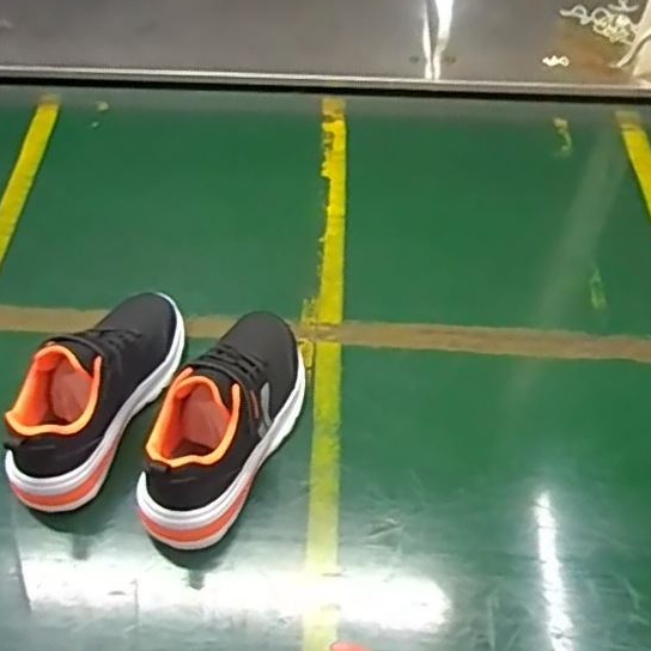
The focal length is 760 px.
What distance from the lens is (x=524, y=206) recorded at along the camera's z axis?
34.96 inches

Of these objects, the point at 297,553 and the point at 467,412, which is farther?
the point at 467,412

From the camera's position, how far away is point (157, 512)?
55.1 cm

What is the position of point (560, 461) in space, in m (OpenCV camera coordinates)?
(0.197, 0.115, 0.645)

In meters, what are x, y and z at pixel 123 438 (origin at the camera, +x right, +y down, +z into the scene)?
(-0.172, 0.097, 0.638)

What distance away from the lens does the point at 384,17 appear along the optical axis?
992 millimetres

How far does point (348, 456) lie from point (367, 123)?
46.6 centimetres

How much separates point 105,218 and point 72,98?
8.55 inches

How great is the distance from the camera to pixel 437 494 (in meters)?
0.616

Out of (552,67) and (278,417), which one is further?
(552,67)

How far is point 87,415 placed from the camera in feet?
1.870

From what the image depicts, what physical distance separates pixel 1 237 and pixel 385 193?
0.425 meters

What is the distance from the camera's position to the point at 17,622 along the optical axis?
547 millimetres

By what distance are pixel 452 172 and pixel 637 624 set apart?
534mm

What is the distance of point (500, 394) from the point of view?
2.208ft

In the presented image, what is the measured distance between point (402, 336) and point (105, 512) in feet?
1.023

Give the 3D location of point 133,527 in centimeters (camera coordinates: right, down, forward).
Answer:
(-15.4, 16.2, 59.6)

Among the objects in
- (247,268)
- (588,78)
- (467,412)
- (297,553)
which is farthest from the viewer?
(588,78)

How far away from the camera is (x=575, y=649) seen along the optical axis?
1.777 ft

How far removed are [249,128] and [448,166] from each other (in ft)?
0.783

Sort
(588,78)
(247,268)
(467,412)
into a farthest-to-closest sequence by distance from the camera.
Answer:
(588,78), (247,268), (467,412)

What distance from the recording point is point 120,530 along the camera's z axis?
23.35 inches

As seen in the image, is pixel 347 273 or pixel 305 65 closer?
pixel 347 273
